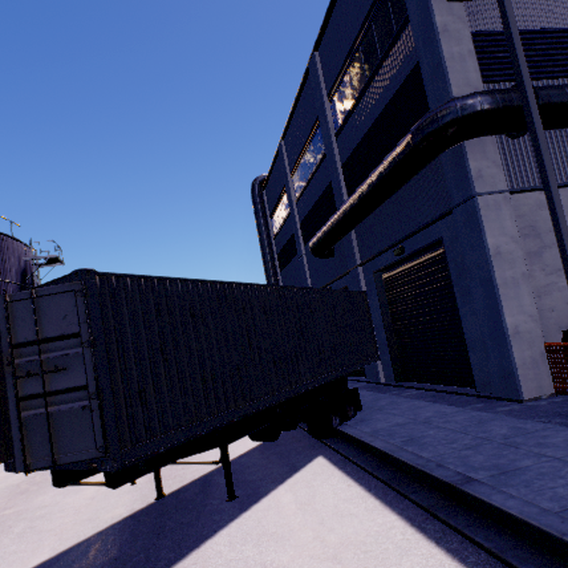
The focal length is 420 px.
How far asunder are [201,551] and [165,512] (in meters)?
1.96

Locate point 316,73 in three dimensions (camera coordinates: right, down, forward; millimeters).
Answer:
(1439, -9459, 19817)

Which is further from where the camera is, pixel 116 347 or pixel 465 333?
pixel 465 333

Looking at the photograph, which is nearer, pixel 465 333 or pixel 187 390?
pixel 187 390

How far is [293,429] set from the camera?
11.7m

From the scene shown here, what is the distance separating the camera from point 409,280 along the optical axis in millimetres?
15322

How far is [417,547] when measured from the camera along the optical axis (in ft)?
15.0

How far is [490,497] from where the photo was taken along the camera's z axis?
4857 millimetres

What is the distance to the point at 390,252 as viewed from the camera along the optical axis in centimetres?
1569

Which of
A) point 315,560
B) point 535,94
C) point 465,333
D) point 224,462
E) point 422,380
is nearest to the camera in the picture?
point 315,560

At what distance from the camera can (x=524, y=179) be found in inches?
444

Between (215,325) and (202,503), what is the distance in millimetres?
3109

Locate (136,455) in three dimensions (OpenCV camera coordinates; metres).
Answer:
(-1.86, 2.16, 5.15)

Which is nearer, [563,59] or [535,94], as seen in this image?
[535,94]

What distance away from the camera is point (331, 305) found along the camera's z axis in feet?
38.9

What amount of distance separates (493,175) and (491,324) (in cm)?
370

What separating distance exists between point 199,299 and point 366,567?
14.5 ft

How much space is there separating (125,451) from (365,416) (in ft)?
23.9

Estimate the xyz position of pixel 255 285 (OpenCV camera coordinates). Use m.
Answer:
(-0.59, 0.06, 8.57)

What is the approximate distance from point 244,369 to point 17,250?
85.7 feet

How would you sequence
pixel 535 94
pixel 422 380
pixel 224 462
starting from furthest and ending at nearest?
pixel 422 380
pixel 535 94
pixel 224 462

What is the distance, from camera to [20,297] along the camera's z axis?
5072 millimetres

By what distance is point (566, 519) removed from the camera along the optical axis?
161 inches
